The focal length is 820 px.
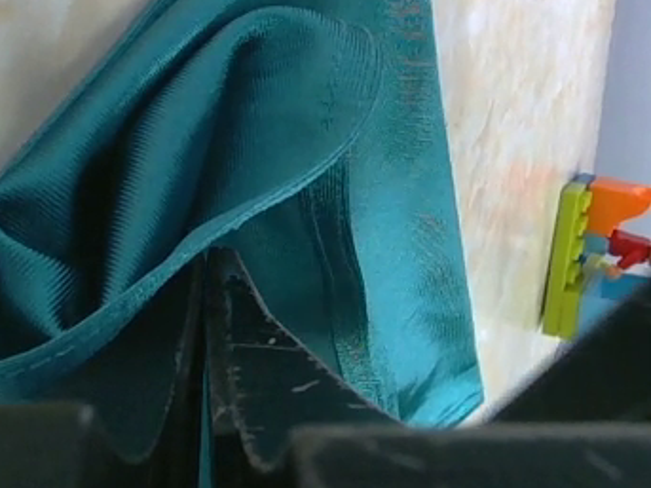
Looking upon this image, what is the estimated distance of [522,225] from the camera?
447 mm

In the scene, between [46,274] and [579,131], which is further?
[579,131]

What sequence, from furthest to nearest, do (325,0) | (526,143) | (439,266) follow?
(526,143), (439,266), (325,0)

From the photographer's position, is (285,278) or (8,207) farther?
(285,278)

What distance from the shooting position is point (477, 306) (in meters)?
0.394

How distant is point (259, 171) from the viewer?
143 mm

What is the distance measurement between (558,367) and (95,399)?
0.105 metres

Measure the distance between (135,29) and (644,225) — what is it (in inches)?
26.28

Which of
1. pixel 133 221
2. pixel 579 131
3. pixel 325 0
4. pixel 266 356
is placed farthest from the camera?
pixel 579 131

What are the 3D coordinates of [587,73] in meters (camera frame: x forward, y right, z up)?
(0.535, 0.163, 0.108)

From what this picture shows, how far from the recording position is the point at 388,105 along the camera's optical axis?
21.8cm

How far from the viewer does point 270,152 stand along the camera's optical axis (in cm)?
14.5

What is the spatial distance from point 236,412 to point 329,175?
11.5 cm

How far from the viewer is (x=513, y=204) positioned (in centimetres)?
41.6

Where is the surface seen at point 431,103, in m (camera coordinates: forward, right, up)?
(0.236, 0.029, 0.040)

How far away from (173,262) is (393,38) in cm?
10.8

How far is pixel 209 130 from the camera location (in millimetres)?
139

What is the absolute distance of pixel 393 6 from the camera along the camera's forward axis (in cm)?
20.0

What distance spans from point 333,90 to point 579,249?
1.447 feet

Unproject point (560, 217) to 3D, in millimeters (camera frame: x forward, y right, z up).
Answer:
(547, 147, 18)

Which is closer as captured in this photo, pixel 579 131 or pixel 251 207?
pixel 251 207

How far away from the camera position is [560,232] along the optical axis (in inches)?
21.60

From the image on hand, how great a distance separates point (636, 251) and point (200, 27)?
0.487m
